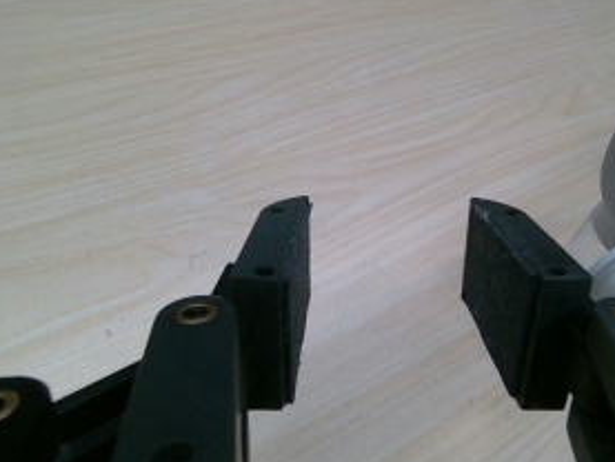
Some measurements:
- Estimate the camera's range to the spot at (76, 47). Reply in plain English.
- The distance from the camera to the spot at (76, 47) is 14.0 inches.
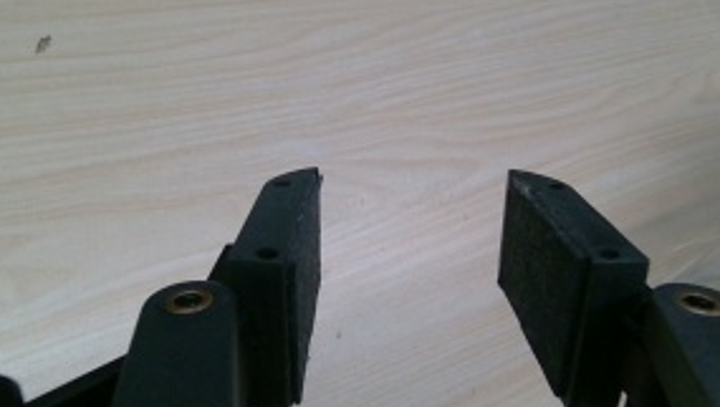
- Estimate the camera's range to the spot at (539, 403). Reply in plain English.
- The distance from the camera to the spot at (539, 403) is 8.4 inches.
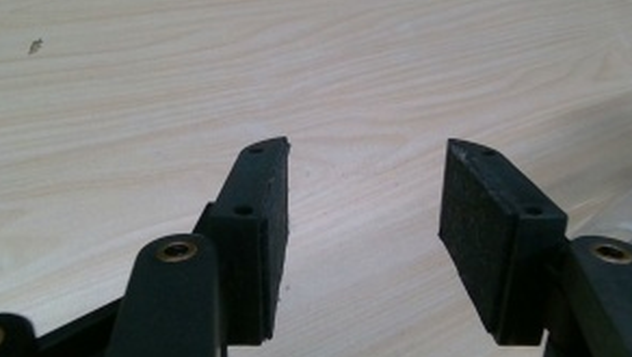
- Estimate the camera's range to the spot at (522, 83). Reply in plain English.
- The distance from the camera to the spot at (522, 83) is 14.1 inches.
